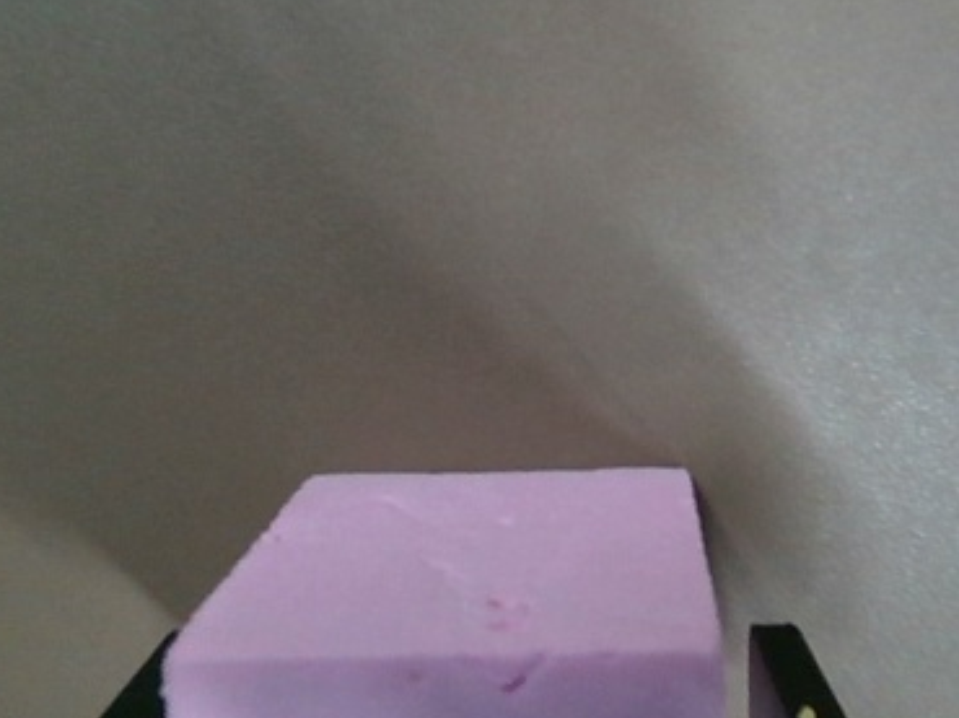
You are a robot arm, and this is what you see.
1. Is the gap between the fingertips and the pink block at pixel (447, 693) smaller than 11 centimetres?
Yep.
